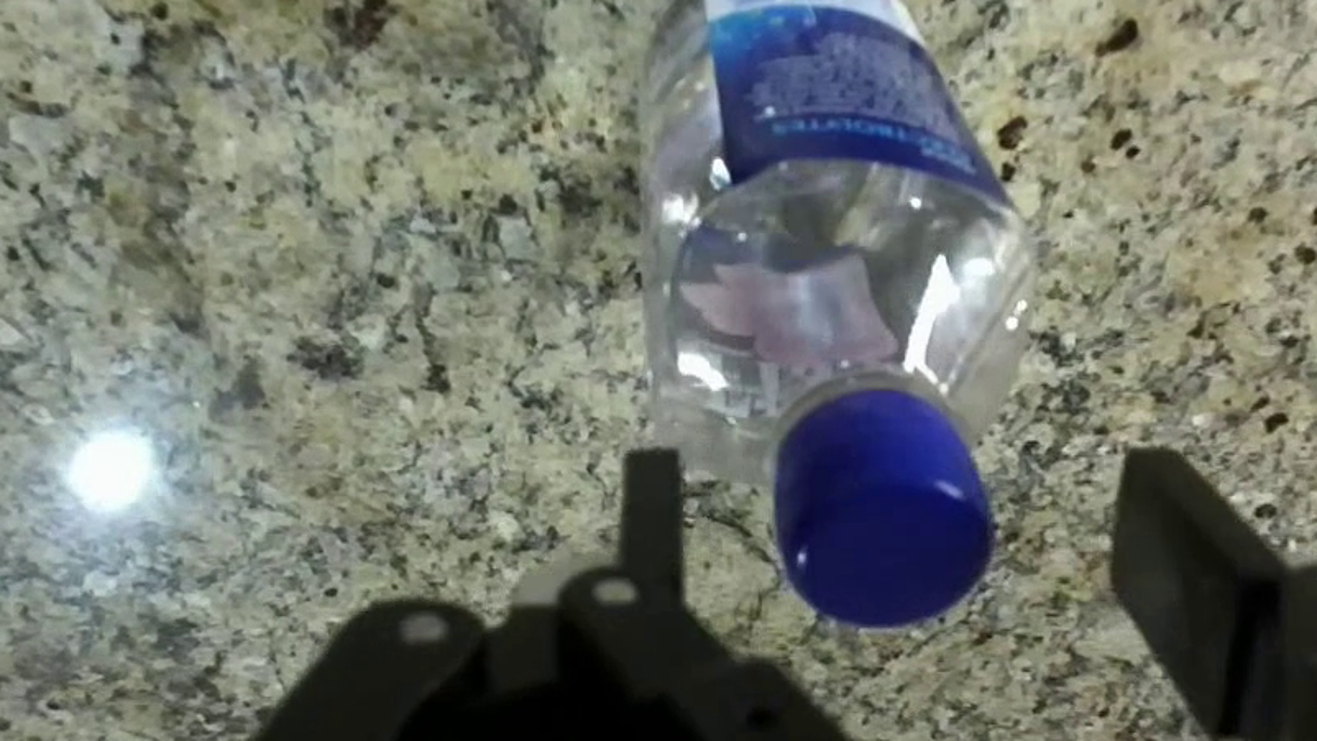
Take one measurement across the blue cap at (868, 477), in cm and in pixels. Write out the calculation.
Actual span ≈ 3.4 cm
Edges: (843, 396), (914, 623)
Apparent span = √((914 - 843)² + (623 - 396)²) = 238 px
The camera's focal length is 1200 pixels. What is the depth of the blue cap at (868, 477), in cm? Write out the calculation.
Depth = focal length · actual span / apparent span = 1200 · 3.4 / 238 = 17.1 cm
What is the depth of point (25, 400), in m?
0.359
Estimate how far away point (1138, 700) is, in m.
0.465
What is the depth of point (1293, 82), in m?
0.320
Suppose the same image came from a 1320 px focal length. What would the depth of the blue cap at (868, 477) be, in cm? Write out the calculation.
Depth = focal length · actual span / apparent span = 1320 · 3.4 / 238 = 18.9 cm
